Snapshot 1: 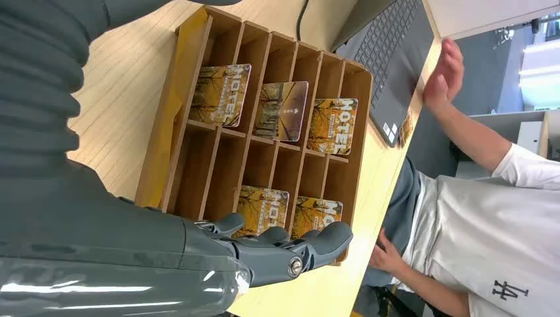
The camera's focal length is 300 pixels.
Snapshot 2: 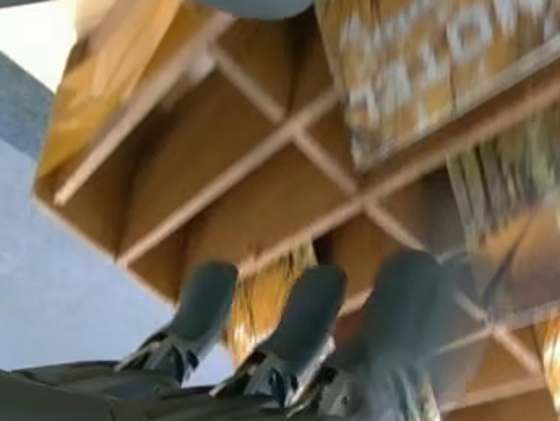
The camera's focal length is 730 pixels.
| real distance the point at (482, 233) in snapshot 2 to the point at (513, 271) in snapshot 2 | 0.5 inches |
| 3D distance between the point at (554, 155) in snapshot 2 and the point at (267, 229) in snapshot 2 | 3.5 inches |
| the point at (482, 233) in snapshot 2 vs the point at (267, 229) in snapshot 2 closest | The point at (482, 233) in snapshot 2 |
